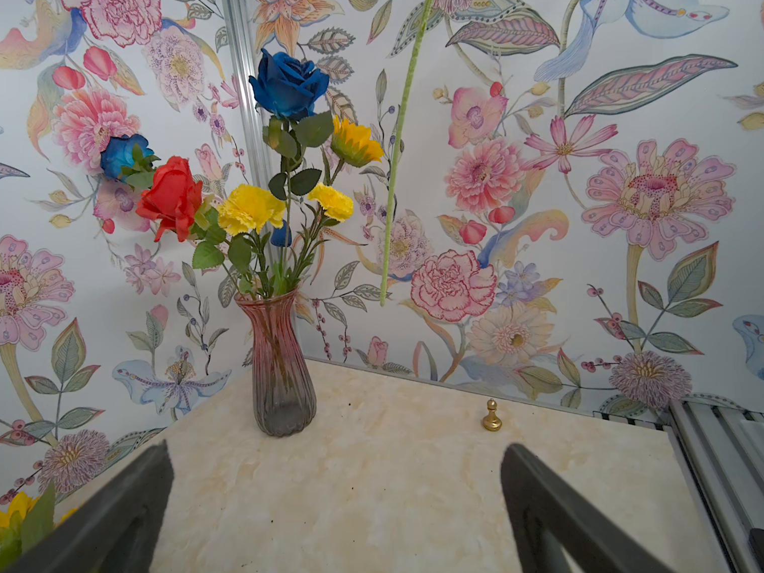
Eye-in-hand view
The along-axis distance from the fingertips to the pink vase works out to thirty-four centimetres.
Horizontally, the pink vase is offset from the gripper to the left.
